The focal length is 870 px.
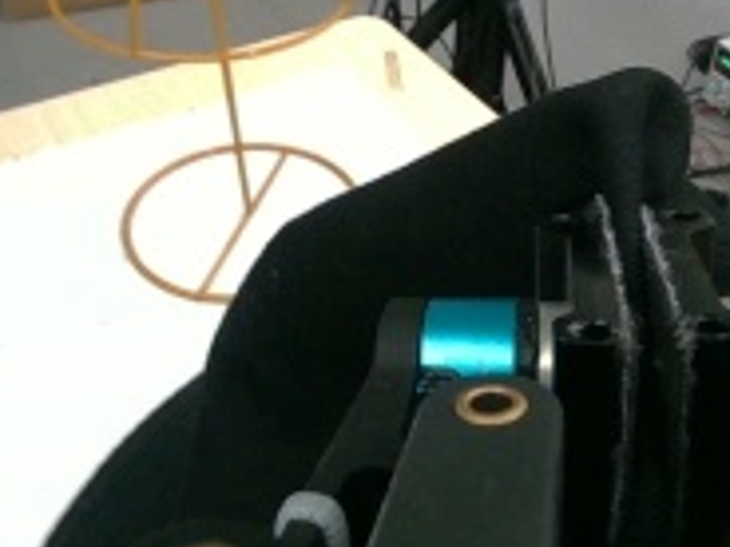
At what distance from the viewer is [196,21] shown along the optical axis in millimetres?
2037

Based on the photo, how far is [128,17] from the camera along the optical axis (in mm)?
2057

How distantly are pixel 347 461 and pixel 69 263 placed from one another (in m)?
0.549

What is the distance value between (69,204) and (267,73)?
0.208m

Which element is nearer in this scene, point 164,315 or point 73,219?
point 164,315

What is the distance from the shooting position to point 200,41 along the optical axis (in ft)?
6.513

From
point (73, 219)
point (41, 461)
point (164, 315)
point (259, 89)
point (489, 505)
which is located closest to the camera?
point (489, 505)

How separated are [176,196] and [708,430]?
585mm

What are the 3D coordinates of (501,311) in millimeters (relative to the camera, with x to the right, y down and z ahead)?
(14, 4, 89)

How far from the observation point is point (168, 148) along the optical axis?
674 millimetres

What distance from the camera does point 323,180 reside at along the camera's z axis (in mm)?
648

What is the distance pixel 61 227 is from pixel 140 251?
2.32 inches

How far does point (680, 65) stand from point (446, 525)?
213.2 cm

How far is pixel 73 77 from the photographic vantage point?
6.157 ft

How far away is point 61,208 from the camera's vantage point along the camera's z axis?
2.067ft

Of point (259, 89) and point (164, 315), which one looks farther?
point (259, 89)

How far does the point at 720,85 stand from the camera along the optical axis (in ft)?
5.860

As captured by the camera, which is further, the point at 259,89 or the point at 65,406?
the point at 259,89

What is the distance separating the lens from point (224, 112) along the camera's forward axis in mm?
707

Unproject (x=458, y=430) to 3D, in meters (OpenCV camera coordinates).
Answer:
(0.008, 0.012, 0.068)

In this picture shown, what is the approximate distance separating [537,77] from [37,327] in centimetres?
118.9

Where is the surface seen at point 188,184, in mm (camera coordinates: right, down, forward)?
(-121, -64, 644)

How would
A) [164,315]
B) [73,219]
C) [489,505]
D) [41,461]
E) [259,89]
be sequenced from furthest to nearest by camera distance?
[259,89] > [73,219] > [164,315] > [41,461] > [489,505]
